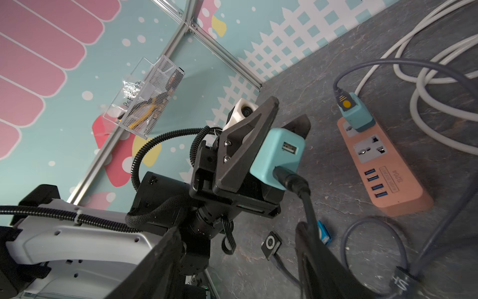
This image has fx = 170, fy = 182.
<question>Relative to the TCP, is the teal charger block at pixel (281,151) off to the right? Answer yes or no.</question>
<answer>yes</answer>
<question>Distance from the end of the fingers to the peach power strip at pixel (399,195), please. Use inches. Number only.</question>
<answer>8.3</answer>
<question>Given the gripper's current pointing direction, how far ahead of the fingertips is the teal charger block at pixel (281,151) (inches)? Number only.</question>
<answer>1.7</answer>
